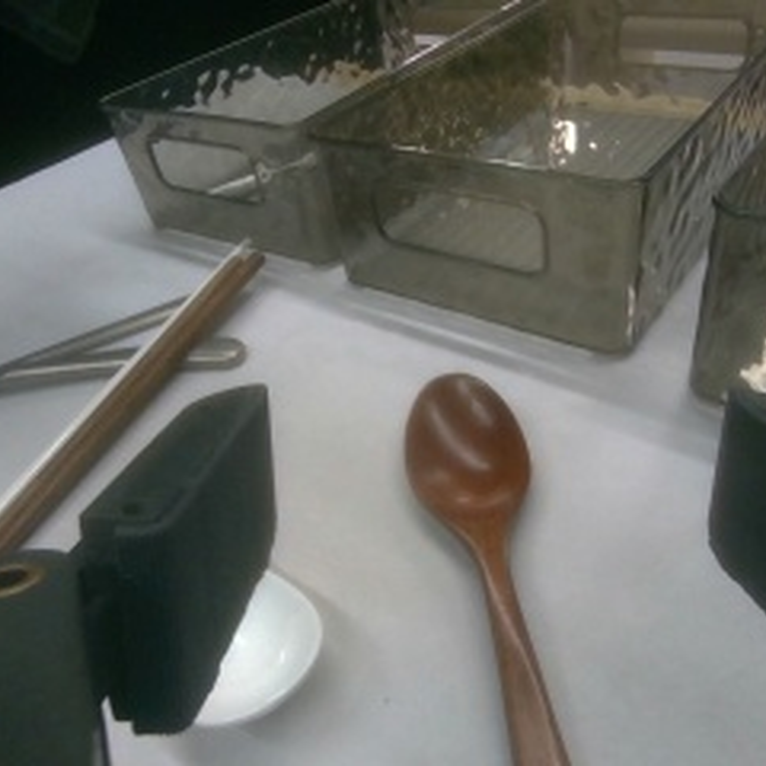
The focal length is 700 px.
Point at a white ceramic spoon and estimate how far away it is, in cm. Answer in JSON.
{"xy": [269, 649], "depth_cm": 19.8}
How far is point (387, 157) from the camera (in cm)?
28.2
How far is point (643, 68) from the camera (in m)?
0.451
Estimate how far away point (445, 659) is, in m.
0.193
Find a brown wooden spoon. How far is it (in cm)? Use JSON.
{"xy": [467, 448], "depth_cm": 22.7}
